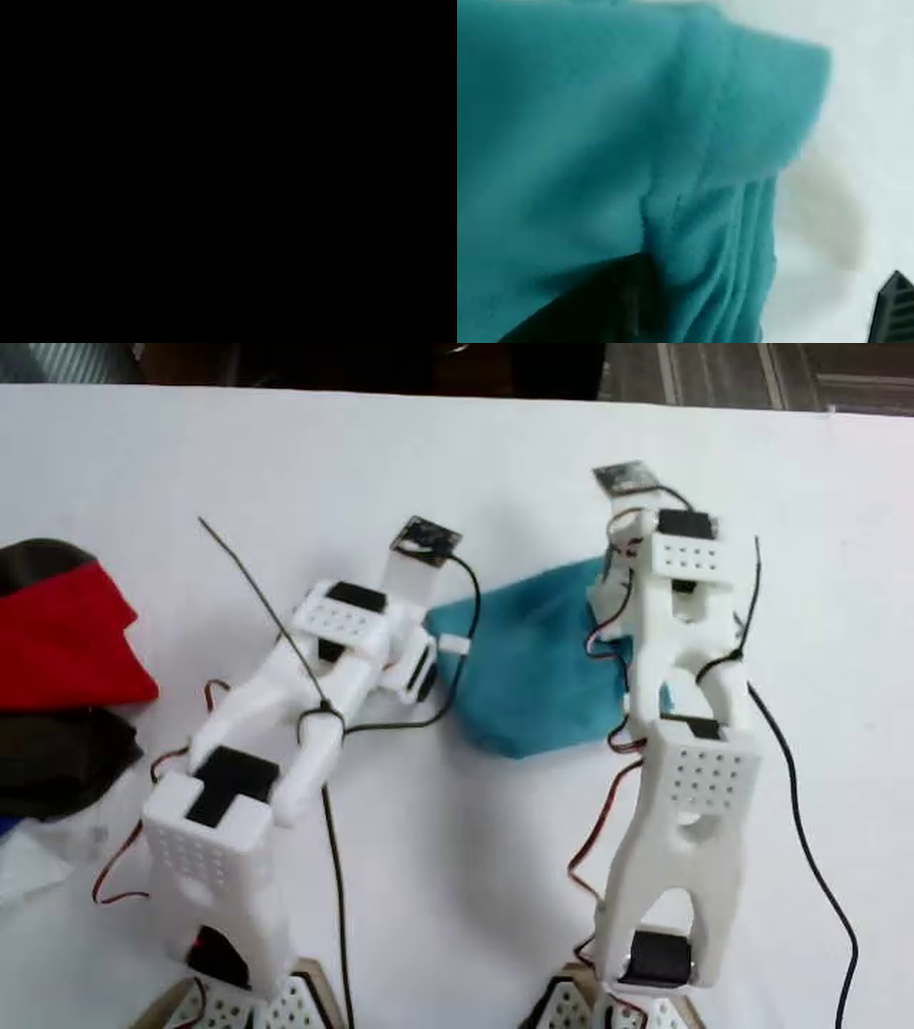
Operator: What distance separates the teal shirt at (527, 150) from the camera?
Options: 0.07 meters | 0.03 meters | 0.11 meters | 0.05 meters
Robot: 0.11 meters
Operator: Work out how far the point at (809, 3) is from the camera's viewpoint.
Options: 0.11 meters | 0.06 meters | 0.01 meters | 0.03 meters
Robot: 0.11 meters
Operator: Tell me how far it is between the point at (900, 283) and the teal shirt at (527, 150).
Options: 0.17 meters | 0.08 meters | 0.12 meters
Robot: 0.08 meters
